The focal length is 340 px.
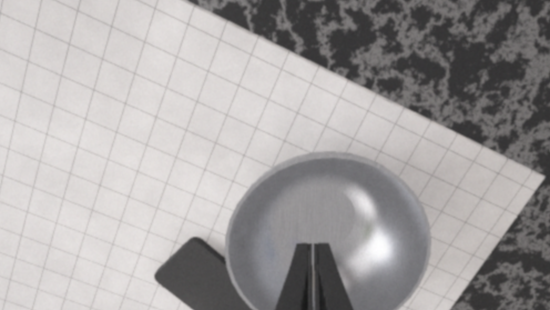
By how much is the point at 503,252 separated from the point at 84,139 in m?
1.39

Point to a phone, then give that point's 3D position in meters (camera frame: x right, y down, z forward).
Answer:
(211, 292), at (-0.065, 0.143, 0.356)

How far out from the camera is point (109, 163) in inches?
13.06

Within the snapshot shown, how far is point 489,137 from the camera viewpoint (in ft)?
3.56

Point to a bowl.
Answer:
(336,215)

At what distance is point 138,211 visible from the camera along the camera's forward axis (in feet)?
1.13

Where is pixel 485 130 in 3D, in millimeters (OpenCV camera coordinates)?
(694, -80, 1081)

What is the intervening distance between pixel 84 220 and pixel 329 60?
86.6 cm

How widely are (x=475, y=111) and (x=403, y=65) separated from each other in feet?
0.94

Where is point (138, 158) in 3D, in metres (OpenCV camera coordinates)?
(-0.127, 0.003, 0.329)

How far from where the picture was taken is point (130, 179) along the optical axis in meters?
0.34

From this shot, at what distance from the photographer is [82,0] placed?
0.964ft

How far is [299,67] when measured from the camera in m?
0.30

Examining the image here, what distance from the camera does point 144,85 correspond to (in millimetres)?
310

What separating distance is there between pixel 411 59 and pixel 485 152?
81.7 centimetres

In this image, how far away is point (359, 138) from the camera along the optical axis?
0.31 meters
